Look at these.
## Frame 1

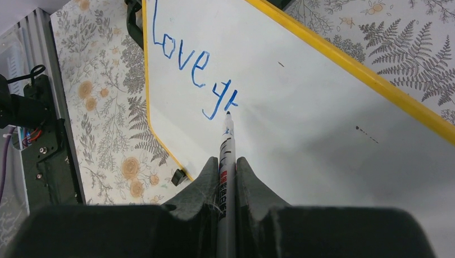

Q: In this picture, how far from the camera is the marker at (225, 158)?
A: It's about 14.2 cm away.
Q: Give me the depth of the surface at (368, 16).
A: Looks like 36.2 cm.
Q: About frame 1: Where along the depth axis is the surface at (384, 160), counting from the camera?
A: Around 13.7 cm.
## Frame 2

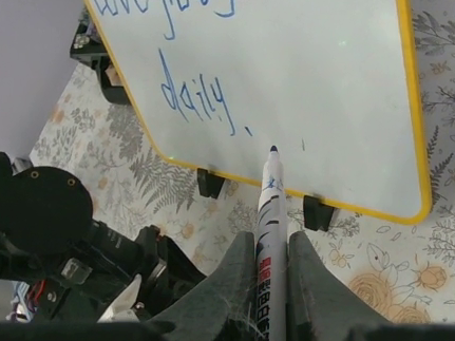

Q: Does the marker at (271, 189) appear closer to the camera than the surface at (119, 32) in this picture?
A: yes
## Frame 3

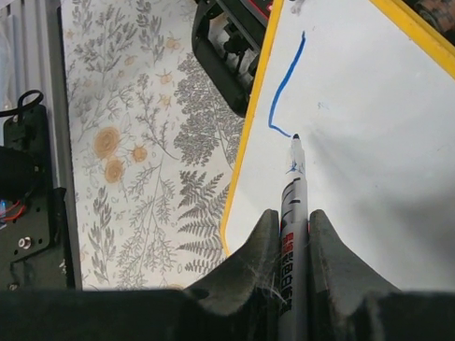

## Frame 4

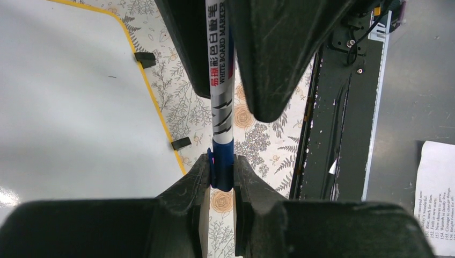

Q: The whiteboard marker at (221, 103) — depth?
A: Around 10.0 cm.
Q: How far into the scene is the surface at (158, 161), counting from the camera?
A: Looks like 32.5 cm.
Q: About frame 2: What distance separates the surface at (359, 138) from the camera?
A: 31.4 cm.
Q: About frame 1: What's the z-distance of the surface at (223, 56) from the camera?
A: Its depth is about 20.2 cm.
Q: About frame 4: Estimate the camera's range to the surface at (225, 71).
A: 9.0 cm, roughly.
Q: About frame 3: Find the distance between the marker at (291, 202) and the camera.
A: Roughly 13.4 cm from the viewpoint.
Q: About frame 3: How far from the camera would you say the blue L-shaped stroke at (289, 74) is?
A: The depth is 19.9 cm.
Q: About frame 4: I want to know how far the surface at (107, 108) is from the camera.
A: It's 28.9 cm away.
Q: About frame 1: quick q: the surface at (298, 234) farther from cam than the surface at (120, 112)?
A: no
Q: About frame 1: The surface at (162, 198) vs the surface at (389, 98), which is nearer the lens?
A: That would be the surface at (389, 98).
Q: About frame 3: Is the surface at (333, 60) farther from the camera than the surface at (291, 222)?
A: yes
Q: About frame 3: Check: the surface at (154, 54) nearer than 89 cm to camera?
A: yes
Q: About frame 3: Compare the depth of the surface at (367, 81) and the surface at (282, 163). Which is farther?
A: Looks like the surface at (282, 163).
